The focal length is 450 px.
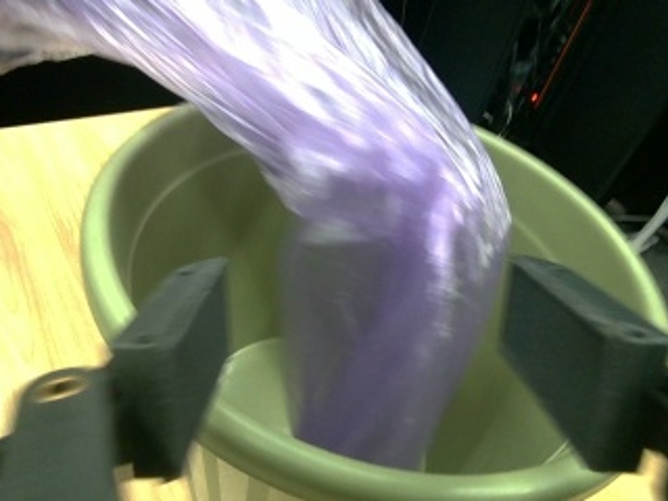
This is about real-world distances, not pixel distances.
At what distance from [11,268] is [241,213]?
23.2cm

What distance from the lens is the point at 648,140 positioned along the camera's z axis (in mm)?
1515

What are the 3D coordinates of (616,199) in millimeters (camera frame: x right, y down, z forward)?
(1152, -208, 1854)

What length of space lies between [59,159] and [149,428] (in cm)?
49.5

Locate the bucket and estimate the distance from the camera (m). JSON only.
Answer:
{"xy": [165, 207], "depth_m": 0.208}

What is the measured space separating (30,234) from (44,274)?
0.170 ft

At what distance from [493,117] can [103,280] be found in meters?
1.949

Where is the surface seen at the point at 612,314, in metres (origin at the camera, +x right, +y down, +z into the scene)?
(0.045, 0.010, 0.074)

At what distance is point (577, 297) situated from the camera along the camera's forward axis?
0.264 feet

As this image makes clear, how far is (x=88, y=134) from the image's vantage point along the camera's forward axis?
0.510 metres

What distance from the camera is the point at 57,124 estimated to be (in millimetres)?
511

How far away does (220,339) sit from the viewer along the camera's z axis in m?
0.088

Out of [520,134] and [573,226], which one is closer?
[573,226]

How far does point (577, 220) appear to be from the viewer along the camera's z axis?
0.216m

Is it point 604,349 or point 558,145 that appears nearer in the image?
point 604,349

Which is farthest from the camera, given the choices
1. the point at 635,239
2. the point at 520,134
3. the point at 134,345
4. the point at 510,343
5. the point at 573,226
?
the point at 520,134

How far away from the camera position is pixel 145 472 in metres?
0.066

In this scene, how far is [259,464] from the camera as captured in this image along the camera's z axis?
9.4 cm

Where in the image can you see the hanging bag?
(387, 312)
